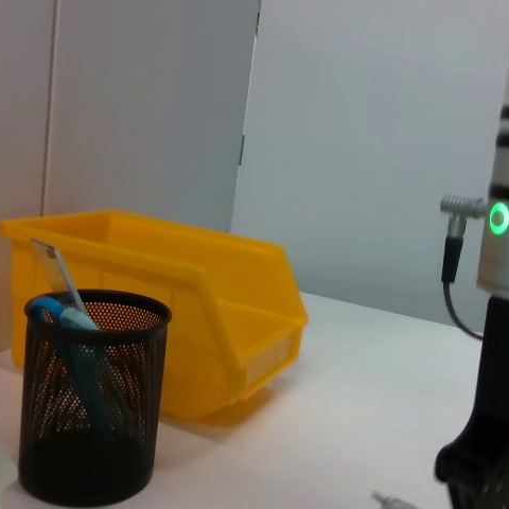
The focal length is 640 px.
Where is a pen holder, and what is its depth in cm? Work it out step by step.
Location: (92, 382)
Edge pixels: (24, 395), (159, 401)
Apparent size = √((159 − 24)² + (401 − 395)²) = 135 px
Real size ≈ 7.5 cm
Distance from the camera = focal length × real size / apparent size = 640 × 7.5 / 135 = 35.6 cm
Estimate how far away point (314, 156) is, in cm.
93.2
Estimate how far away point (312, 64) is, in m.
0.91
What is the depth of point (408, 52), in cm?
88.2
